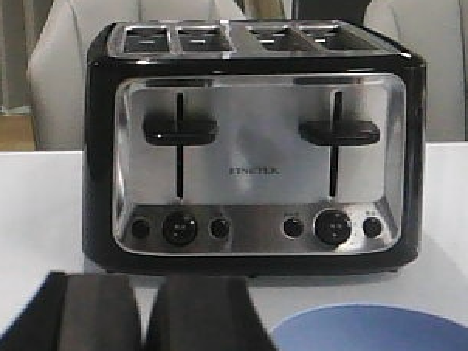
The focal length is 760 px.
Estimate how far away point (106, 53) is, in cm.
58.6
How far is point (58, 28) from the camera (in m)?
1.428
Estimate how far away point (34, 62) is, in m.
1.387
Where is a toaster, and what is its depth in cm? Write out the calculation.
Position in the image: (254, 145)
Opposite edges: (84, 147), (422, 147)
Size in the image = 422 - 84 = 338 px
True size ≈ 25.0 cm
Distance from the camera = focal length * true size / size in the image = 760 * 25.0 / 338 = 56.2 cm
